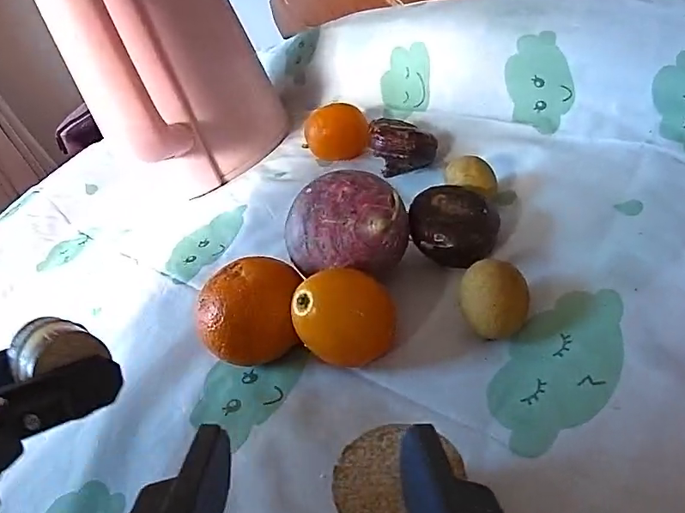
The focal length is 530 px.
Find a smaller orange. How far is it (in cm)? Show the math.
Position in the image: (345, 316)
Edge pixels: (291, 317), (397, 317)
Size in pixels = 397 - 291 = 106 px
Actual size: about 3.7 cm
Distance from the camera = focal length * actual size / size in pixels = 530 * 3.7 / 106 = 18.5 cm
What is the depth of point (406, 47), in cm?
32.5
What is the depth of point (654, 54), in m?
0.211
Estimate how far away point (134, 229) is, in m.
0.366
